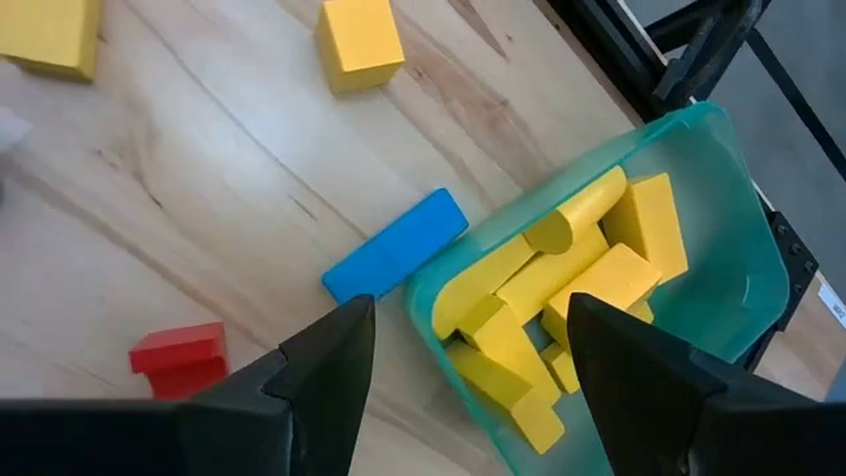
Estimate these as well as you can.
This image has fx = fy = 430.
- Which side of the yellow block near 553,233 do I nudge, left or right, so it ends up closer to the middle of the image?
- right
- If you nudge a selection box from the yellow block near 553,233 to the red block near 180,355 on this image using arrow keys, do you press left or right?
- left
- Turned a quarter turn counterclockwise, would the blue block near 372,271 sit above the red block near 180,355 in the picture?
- yes
